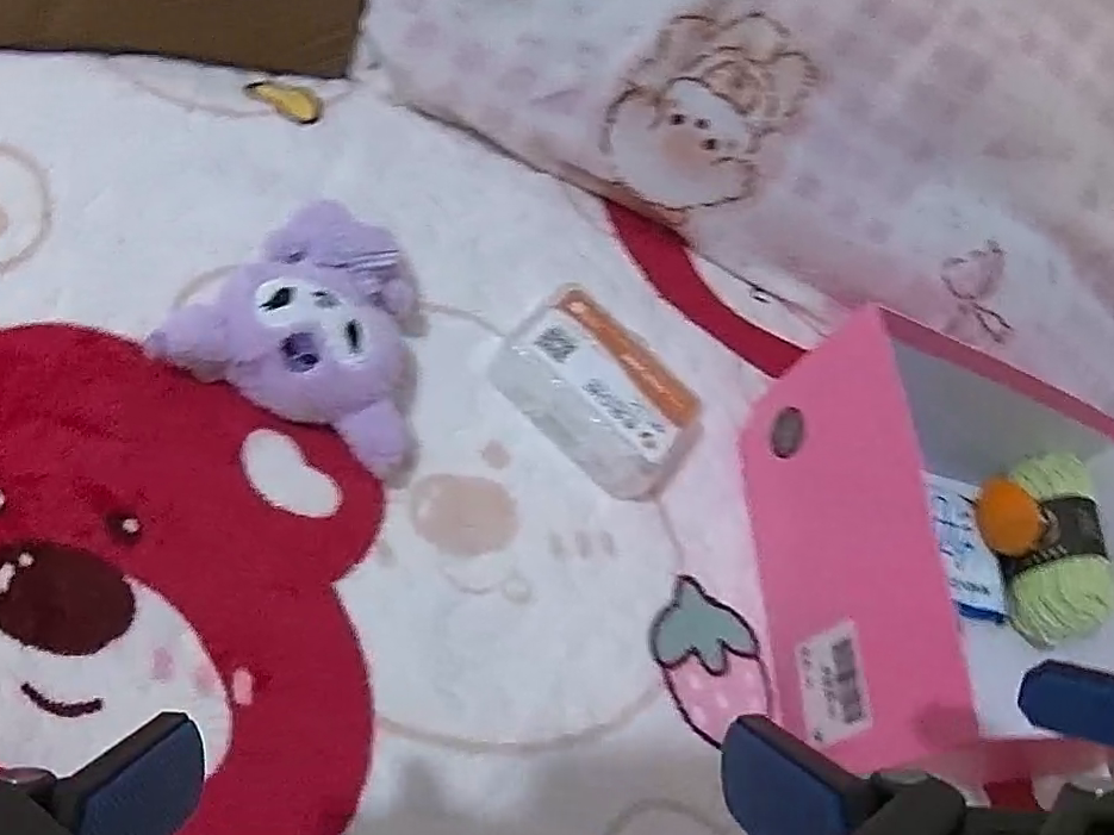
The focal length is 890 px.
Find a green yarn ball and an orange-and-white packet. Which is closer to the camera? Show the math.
Green yarn ball: at (1057, 558), depth ≈ 44.5 cm
Orange-and-white packet: at (598, 390), depth ≈ 38.0 cm
Compare the depths: 38.0 < 44.5
Closer to the camera: orange-and-white packet
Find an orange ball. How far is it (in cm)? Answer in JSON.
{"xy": [1008, 503], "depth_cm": 45.0}
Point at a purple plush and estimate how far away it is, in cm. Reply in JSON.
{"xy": [315, 335], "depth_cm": 32.9}
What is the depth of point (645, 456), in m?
0.38
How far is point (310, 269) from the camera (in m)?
0.34
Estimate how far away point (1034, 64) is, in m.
0.38
